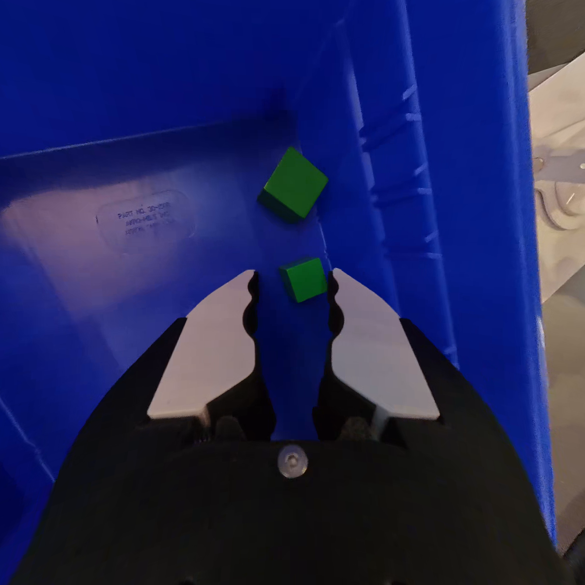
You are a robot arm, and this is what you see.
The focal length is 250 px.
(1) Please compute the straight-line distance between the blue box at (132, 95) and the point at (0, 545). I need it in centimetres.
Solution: approx 19.1 cm
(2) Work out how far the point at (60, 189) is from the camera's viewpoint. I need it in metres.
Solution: Somewhere near 0.114 m.
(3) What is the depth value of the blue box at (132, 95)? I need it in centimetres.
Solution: It's 9.7 cm away.
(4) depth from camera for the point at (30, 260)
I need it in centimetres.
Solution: I'd say 11.5 cm.
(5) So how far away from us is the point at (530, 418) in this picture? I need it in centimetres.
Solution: 8.1 cm or so.
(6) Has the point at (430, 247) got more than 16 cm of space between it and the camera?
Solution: No
